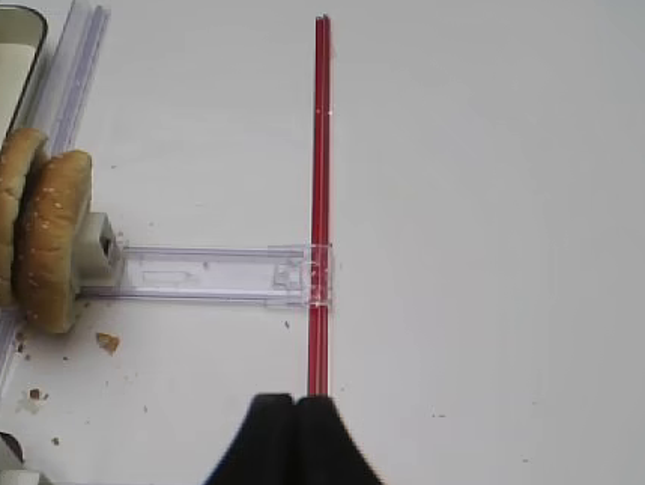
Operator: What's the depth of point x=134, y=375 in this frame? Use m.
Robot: Roughly 0.358 meters.
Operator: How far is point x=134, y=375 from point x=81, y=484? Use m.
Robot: About 0.056 meters apart.
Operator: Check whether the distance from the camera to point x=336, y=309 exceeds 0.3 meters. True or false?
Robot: true
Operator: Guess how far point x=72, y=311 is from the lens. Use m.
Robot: 0.365 meters from the camera.
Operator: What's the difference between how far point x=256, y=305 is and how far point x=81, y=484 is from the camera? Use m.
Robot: by 0.059 meters
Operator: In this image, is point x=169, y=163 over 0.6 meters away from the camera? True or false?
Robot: false
